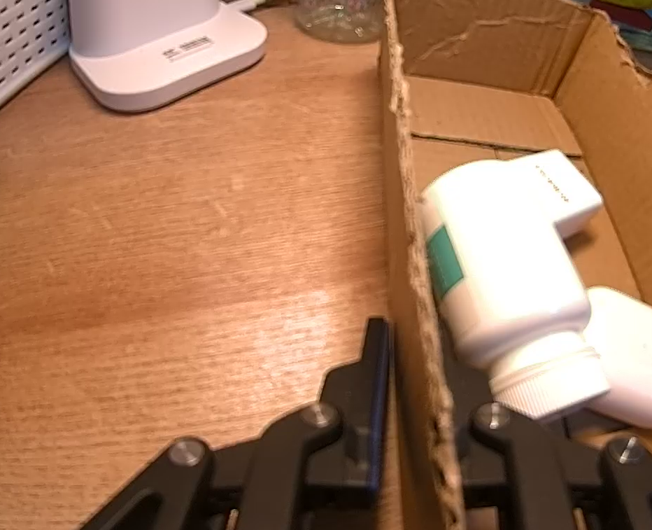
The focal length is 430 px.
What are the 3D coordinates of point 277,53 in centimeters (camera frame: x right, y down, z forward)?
(-3.1, -11.7, 22.0)

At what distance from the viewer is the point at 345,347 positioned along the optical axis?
5.21 inches

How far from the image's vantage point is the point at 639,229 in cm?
15.0

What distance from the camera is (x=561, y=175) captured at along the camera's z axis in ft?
0.497

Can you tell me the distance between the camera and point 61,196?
0.152 meters

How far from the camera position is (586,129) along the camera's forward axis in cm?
18.7

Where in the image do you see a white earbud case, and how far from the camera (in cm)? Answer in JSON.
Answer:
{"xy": [641, 355], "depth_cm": 10.7}

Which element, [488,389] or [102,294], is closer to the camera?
[488,389]

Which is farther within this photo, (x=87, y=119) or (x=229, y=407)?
(x=87, y=119)

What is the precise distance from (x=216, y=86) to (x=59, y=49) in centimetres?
11.2

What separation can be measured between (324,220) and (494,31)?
142 millimetres

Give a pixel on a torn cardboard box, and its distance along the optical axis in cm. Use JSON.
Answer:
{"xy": [649, 166], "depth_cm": 14.4}

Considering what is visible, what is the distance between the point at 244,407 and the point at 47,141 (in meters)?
0.153

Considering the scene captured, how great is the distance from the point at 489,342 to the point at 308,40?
0.210 m

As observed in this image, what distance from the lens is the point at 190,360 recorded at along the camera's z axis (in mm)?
125

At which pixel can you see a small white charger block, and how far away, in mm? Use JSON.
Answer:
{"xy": [566, 186], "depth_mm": 148}

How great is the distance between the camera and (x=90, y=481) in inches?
3.92

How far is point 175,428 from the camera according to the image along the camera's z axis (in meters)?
0.113

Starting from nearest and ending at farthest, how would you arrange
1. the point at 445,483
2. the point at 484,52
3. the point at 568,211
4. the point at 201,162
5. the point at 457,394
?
the point at 445,483 → the point at 457,394 → the point at 568,211 → the point at 201,162 → the point at 484,52

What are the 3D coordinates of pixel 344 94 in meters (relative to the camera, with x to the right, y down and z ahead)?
(0.008, -0.085, 0.204)

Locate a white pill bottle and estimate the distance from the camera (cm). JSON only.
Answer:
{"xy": [511, 277], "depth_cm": 10.1}
